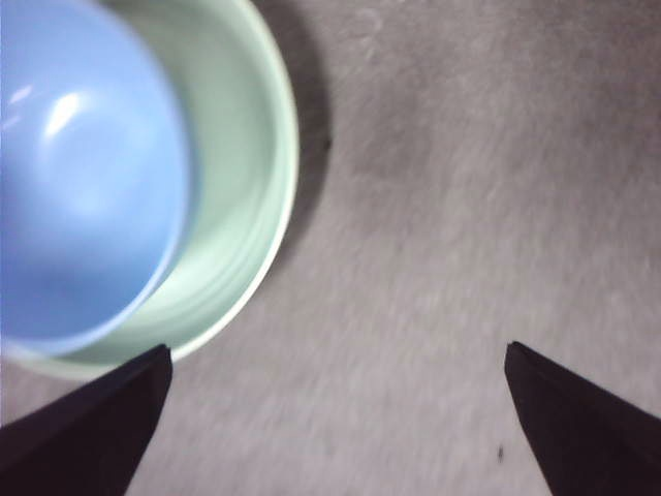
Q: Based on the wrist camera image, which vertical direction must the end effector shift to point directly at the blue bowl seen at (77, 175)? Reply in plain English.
Up, in its own frame.

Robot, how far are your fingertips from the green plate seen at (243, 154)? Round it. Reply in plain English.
14 centimetres in a straight line.

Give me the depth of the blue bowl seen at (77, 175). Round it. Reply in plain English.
Approximately 24 centimetres.

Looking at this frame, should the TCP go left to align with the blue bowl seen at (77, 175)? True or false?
true

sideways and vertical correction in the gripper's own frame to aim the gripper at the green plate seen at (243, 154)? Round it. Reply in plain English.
It's 5 centimetres left and 3 centimetres up in the gripper's frame.

